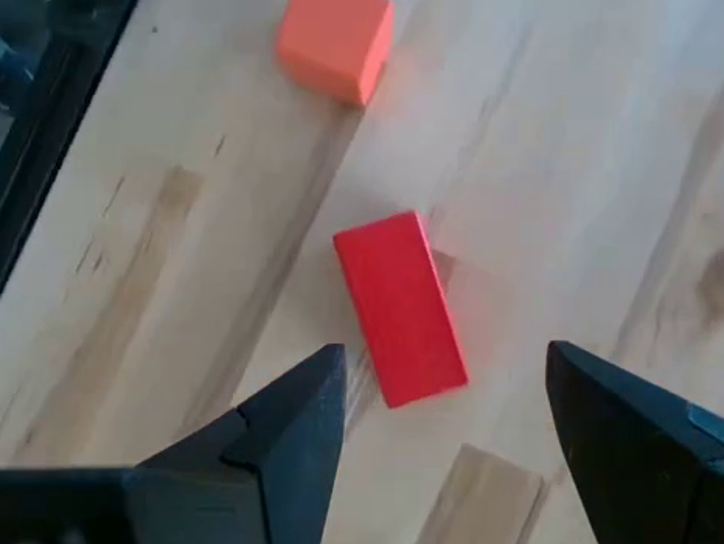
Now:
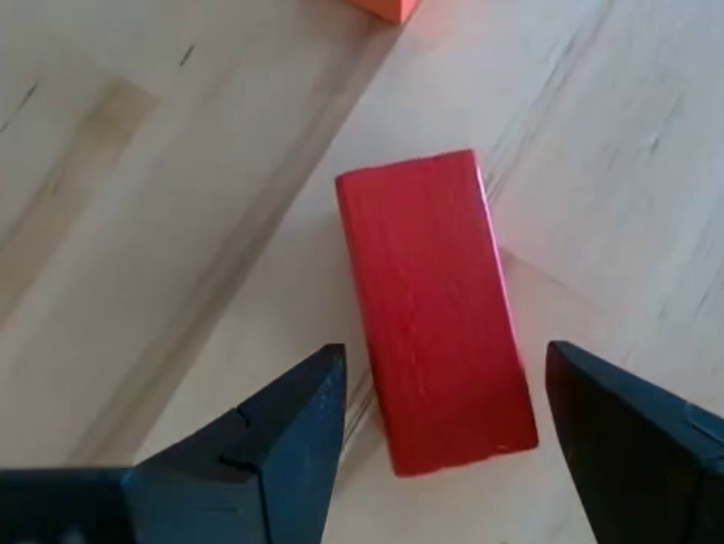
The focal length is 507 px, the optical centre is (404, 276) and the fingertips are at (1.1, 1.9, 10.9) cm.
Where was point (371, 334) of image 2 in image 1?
[365, 330]
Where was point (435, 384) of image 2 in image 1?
[404, 354]
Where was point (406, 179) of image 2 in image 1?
[376, 235]
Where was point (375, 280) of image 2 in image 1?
[364, 298]
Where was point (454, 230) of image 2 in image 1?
[409, 262]
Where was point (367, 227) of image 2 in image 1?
[356, 268]
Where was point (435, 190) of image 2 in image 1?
[395, 242]
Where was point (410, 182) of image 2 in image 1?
[379, 237]
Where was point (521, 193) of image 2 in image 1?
[457, 215]
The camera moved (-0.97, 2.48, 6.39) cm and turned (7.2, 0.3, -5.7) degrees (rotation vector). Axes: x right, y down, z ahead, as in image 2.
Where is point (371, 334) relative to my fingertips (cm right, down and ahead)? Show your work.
In image 1: (365, 330)
Lens distortion: small
Without the rotation = (365, 330) rotated by (-7.2, -0.3, 5.7) degrees = (353, 391)
Parallax in y = 391 − 334 = 57 px
Pixels from centre = 391 − 276 = 115 px
Depth = (focal length × move down − pixels from centre × move ahead) / parallax = (507 × 2.48 − 115 × 6.39) / 57 = (1257.36 − 734.85) / 57 = 522.51 / 57 = 9.2 cm
Right of the camera = (x − centre x) × depth / focal length = (371 − 404) × 9.2 / 507 = -0.6 cm
Down from the camera = (y − centre y) × depth / focal length = (334 − 276) × 9.2 / 507 = 1.1 cm
From the fingertips = (right, down, depth) − fingertips = (-0.6, 1.1, 9.2) − (1.1, 1.9, 10.9) = (-1.7, -0.8, -1.7) cm
Between the fingers? maybe
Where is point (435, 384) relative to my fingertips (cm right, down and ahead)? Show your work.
In image 1: (404, 354)
Lens distortion: small
Without the rotation = (404, 354) rotated by (-7.2, -0.3, 5.7) degrees = (390, 420)
Parallax in x = 390 − 435 = -45 px
Pixels from centre = 390 − 404 = -14 px
Depth = (focal length × move right − pixels from centre × move ahead) / parallax = (507 × (-0.97) − (-14) × 6.39) / (-45) = (-491.79 − (-89.46)) / (-45) = -402.33 / (-45) = 8.9 cm
Right of the camera = (x − centre x) × depth / focal length = (435 − 404) × 8.9 / 507 = 0.5 cm
Down from the camera = (y − centre y) × depth / focal length = (384 − 276) × 8.9 / 507 = 1.9 cm
From the fingertips = (right, down, depth) − fingertips = (0.5, 1.9, 8.9) − (1.1, 1.9, 10.9) = (-0.6, 0.0, -2.0) cm
Between the fingers? yes
